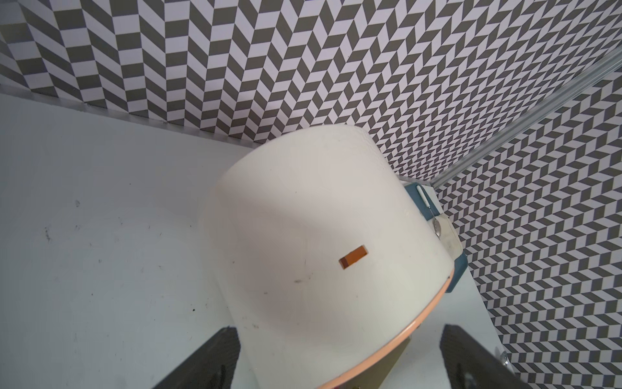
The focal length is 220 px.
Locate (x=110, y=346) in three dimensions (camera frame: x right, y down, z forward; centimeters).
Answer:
(-23.4, 14.5, 23.8)

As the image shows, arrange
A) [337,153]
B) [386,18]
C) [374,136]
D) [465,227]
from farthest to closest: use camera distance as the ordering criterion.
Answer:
[465,227]
[374,136]
[386,18]
[337,153]

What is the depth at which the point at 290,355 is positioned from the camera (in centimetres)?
15.1

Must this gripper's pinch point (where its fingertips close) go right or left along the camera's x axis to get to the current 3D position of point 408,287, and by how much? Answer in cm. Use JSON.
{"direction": "right", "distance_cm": 6.3}

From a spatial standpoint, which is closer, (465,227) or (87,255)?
(87,255)

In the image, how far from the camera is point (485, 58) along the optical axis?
44.9 centimetres

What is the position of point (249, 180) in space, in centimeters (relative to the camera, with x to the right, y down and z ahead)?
(-5.8, -1.7, 17.3)

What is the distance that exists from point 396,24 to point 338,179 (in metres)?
0.327

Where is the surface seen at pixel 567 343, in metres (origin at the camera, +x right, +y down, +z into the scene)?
(0.658, 0.350, 0.581)

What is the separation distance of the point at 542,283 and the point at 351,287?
786mm

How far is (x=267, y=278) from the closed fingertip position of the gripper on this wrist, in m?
0.077

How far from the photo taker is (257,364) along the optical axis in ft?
0.566

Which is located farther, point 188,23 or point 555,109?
point 555,109

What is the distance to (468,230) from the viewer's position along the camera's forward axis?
782mm

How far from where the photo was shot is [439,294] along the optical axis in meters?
0.179

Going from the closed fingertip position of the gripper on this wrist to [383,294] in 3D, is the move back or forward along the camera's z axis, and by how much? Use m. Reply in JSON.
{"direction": "forward", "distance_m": 0.059}

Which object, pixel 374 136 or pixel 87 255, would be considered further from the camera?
pixel 374 136

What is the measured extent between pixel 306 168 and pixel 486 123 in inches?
27.82

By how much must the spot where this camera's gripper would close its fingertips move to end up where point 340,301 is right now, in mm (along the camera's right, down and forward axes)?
(12, 12, 53)

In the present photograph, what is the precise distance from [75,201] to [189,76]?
8.85 inches

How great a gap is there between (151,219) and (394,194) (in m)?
0.332

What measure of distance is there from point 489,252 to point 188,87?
0.925 m

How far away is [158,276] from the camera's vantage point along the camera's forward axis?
28.5 cm

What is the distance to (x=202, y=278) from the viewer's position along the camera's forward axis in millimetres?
311

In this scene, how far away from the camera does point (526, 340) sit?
2.127 feet

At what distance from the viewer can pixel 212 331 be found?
289 millimetres

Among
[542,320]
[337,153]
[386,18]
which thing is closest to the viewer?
[337,153]
